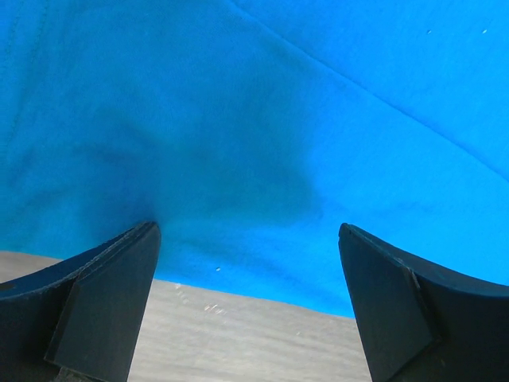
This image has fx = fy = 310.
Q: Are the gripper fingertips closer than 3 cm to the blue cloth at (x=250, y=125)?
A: no
